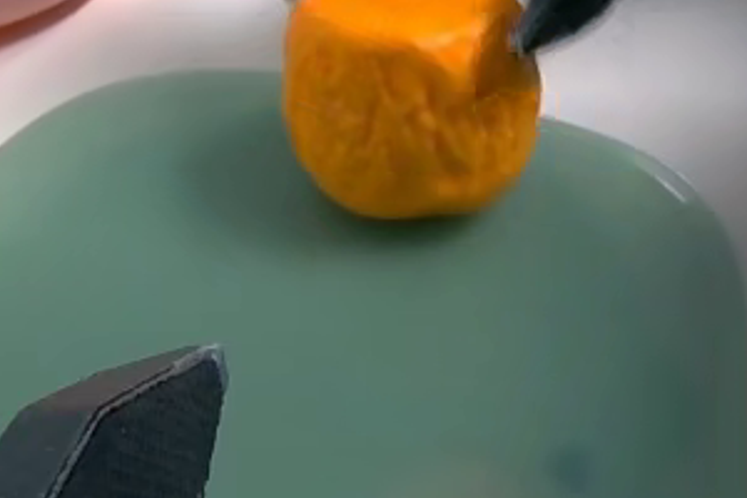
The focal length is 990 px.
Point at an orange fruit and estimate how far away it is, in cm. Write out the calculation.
Location: (412, 105)
Opposite edges: (285, 88), (539, 88)
Span in the image = 539 - 285 = 254 px
True span ≈ 6.3 cm
Distance from the camera = focal length × true span / span in the image = 990 × 6.3 / 254 = 24.6 cm
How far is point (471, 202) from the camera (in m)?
0.250
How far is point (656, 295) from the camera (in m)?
0.249
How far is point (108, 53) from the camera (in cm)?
31.2
